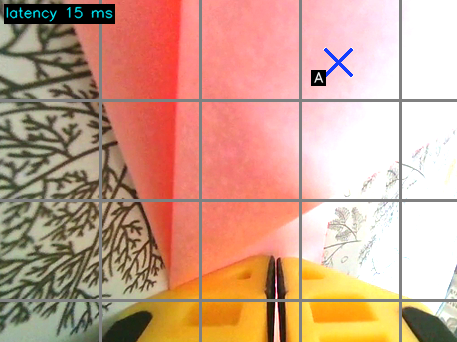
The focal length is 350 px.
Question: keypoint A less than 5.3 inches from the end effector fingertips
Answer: Yes.

